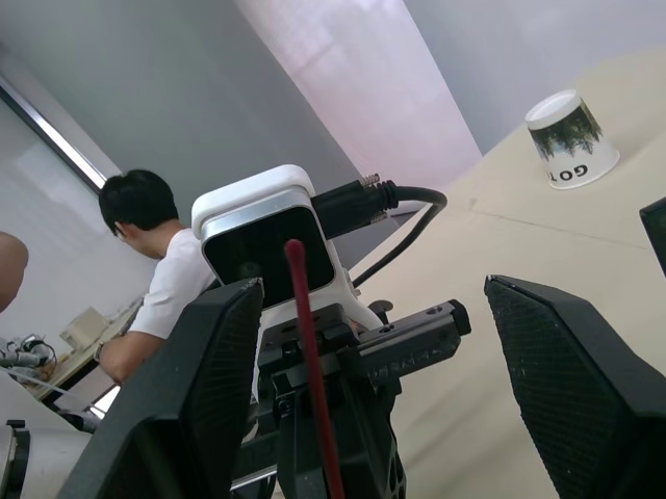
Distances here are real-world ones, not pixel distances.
The vector from point <561, 220> to point <208, 329> has a length of 0.449 m.
The actual distance between point <304, 197> and point <447, 476> is close to 0.239 m.
The distance of point <480, 191> from point <25, 480> is about 0.590 m.
Between point <348, 309> and point <208, 329>, the one more in the foreground is point <208, 329>.
Of point <480, 191> and point <561, 220>, the more remote from the camera is point <480, 191>.
The depth at point <304, 197> is 0.143 m.
The distance from the camera to point <447, 476> comes out to 0.279 m.
